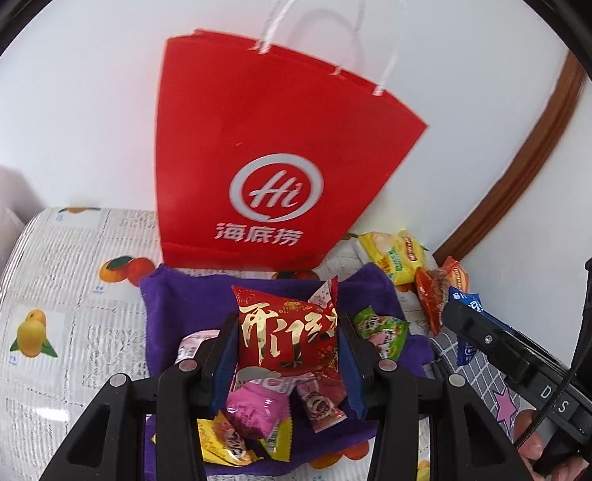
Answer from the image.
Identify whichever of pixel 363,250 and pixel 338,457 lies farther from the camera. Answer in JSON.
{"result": "pixel 363,250"}
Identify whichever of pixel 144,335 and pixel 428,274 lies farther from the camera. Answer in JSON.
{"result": "pixel 428,274"}
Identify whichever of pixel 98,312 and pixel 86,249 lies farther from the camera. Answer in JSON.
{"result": "pixel 86,249"}
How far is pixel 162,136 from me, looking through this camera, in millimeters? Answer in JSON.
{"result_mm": 153}
